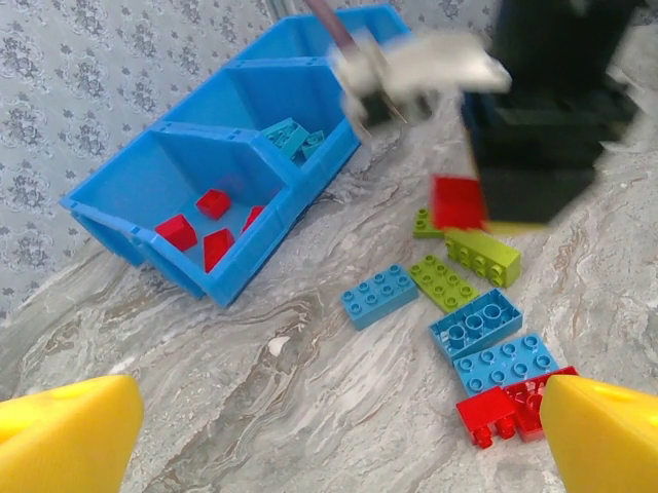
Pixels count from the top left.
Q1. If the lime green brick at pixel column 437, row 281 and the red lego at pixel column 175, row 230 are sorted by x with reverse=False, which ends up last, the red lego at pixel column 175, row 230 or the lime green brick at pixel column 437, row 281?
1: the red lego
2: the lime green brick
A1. 2

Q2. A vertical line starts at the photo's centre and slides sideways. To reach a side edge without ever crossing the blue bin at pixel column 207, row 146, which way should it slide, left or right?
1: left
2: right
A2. 2

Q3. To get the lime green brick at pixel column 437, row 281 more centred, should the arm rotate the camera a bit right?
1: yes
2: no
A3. 1

